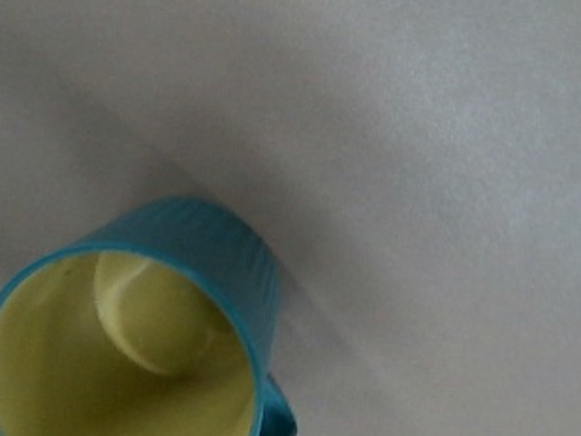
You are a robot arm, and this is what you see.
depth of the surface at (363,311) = 27.7 centimeters
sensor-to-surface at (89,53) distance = 26.6 centimeters
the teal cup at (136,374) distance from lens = 27.5 centimeters
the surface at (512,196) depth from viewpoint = 26.6 centimeters
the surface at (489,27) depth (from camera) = 25.6 centimeters
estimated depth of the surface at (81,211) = 27.7 centimeters
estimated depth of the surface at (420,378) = 28.0 centimeters
